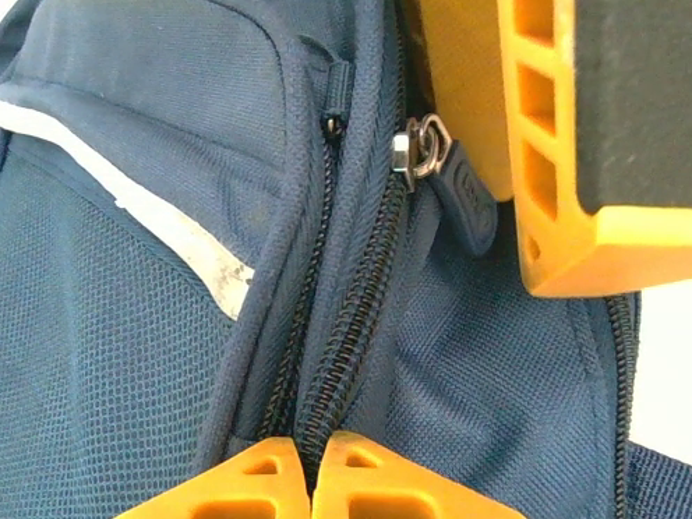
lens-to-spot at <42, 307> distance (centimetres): 13.5
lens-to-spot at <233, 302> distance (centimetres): 9.4
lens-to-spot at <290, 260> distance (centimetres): 8.5
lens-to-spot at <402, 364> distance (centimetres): 11.0
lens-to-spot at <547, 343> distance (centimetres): 11.5
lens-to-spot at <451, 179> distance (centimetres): 10.1
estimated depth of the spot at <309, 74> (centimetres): 9.7
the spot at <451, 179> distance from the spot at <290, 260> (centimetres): 3.5
